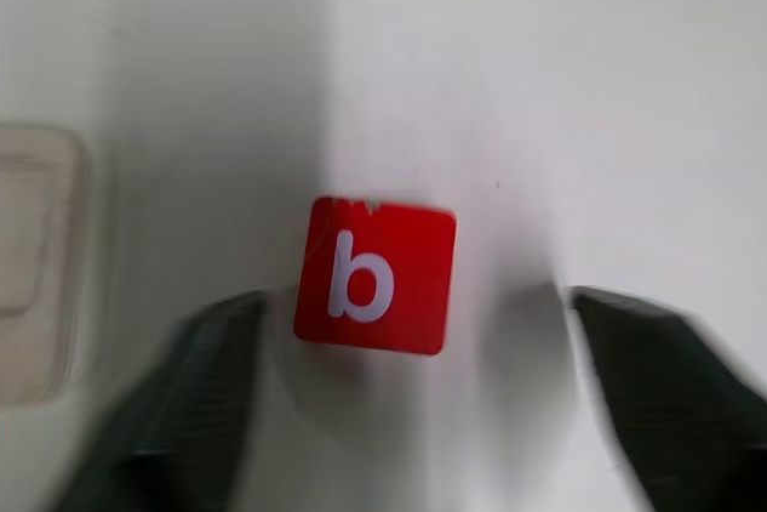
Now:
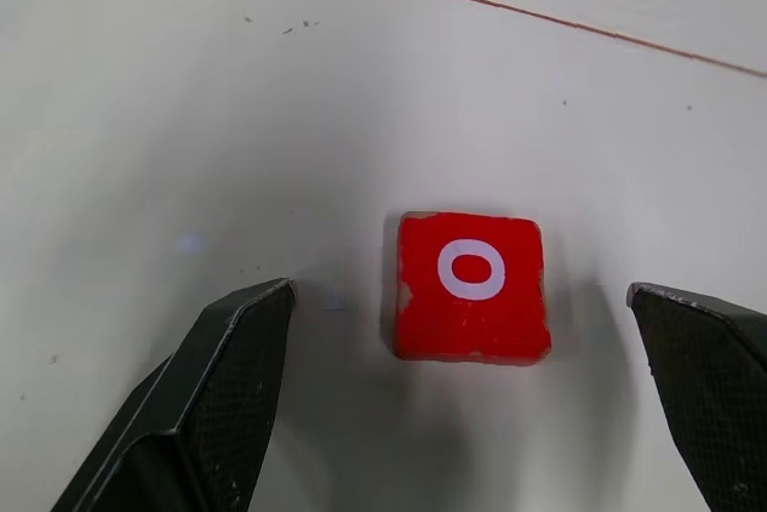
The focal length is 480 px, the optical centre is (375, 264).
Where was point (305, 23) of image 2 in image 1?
out of view
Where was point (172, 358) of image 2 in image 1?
on the gripper
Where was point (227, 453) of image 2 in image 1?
on the gripper
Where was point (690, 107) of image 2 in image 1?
out of view
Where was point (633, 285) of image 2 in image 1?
on the gripper
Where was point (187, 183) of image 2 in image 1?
out of view
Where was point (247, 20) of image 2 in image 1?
out of view
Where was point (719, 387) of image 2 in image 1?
on the gripper
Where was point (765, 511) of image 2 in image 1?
on the gripper
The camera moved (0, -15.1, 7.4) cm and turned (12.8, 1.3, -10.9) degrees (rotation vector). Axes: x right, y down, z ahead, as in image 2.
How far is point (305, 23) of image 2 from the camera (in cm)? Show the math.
Same point in image 1: out of view, so can't triangulate
Depth ~ 13.0 cm
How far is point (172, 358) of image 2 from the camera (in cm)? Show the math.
Same point in image 1: it moves with the camera, so can't triangulate
Depth ~ 6.9 cm
